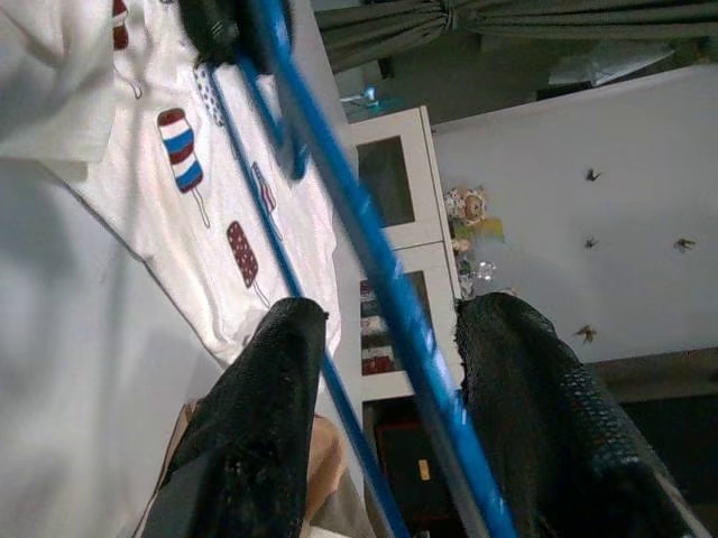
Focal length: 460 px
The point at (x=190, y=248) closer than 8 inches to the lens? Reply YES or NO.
NO
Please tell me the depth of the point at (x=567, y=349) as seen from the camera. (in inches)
3.0 inches
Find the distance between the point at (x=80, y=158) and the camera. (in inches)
7.5 inches
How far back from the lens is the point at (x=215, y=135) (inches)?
13.5 inches
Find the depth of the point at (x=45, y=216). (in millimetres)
187 millimetres
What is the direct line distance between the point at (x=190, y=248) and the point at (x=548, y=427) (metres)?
0.264 metres
